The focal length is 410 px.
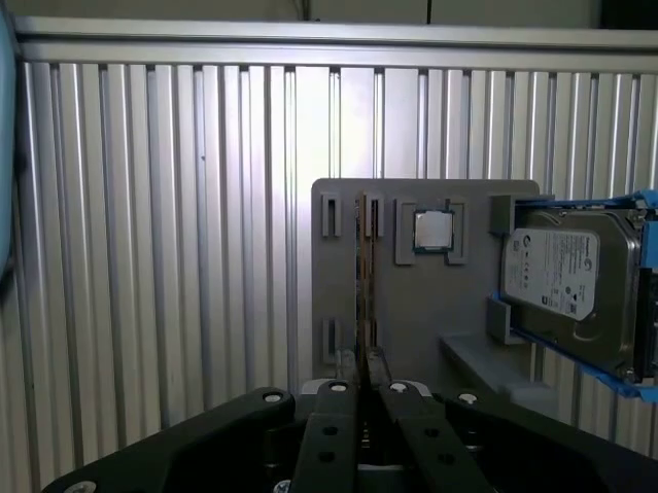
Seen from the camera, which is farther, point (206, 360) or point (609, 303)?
point (206, 360)

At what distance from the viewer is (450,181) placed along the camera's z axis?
358 millimetres

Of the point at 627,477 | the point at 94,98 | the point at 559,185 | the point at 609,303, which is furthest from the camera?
the point at 559,185

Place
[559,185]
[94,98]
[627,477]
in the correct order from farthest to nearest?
[559,185]
[94,98]
[627,477]

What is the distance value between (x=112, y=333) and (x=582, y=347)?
1.226 ft

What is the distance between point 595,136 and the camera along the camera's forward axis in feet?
1.22

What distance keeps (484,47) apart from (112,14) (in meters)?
0.32

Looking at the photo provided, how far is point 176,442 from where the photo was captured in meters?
0.09

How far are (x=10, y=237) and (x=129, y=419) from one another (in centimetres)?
18.8

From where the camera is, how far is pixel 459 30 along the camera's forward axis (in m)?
0.35

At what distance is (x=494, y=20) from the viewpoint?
0.37 metres

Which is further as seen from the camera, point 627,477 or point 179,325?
point 179,325

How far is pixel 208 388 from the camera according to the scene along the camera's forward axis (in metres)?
0.37

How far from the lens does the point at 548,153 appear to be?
371 mm

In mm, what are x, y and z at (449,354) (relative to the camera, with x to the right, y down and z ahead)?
(103, 93, 347)

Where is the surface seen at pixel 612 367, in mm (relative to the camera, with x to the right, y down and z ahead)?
(168, 72, 237)

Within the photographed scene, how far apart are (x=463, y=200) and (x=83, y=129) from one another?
1.090 feet

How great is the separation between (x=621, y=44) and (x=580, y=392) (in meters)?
0.33

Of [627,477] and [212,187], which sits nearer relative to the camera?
[627,477]

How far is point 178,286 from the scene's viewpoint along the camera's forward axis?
1.190ft

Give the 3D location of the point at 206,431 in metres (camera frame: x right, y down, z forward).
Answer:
(-0.027, 0.042, 0.090)

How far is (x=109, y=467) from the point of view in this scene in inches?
3.06

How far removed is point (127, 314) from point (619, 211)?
1.248ft
